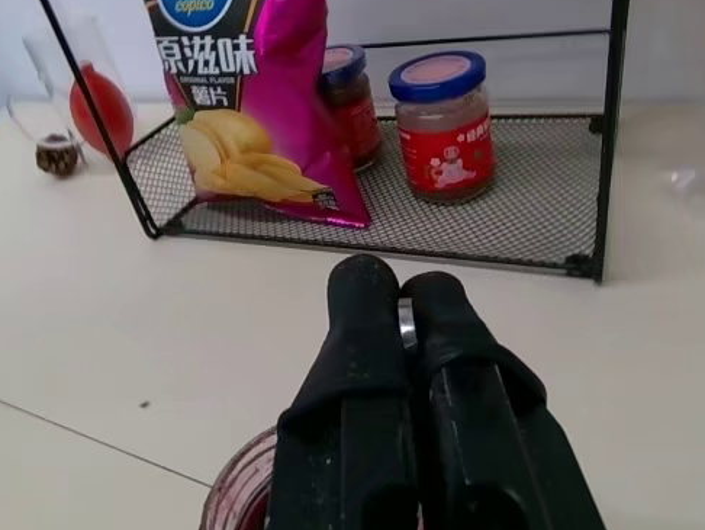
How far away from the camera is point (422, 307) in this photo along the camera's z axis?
0.289ft

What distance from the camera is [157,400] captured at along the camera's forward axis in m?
0.293

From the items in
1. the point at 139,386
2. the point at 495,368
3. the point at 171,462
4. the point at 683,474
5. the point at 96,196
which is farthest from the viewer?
the point at 96,196

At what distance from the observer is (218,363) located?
1.006 feet

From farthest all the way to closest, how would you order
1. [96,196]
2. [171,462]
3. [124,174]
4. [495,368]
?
[96,196], [124,174], [171,462], [495,368]

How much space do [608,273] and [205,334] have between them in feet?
0.735

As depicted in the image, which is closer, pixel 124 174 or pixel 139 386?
pixel 139 386

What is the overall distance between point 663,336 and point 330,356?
0.239 m

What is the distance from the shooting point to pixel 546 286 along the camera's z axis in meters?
0.302

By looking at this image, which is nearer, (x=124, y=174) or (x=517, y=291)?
(x=517, y=291)

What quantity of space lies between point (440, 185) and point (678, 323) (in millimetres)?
162

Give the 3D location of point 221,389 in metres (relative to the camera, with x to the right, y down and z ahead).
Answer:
(-0.067, 0.064, 0.290)

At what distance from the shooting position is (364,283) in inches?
3.60

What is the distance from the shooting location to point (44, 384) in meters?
0.320

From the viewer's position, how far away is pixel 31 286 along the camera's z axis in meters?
0.411

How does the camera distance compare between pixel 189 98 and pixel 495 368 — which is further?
pixel 189 98

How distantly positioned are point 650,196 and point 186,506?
30.8cm

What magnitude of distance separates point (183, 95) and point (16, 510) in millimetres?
240

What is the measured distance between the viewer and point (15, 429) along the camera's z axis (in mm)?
296

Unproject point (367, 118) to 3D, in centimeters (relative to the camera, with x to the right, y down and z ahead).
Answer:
(1.2, -10.9, 42.4)

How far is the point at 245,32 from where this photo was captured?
0.310 m

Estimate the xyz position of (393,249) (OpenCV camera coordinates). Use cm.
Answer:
(2.5, -1.0, 34.9)

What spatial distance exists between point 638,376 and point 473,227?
5.57 inches
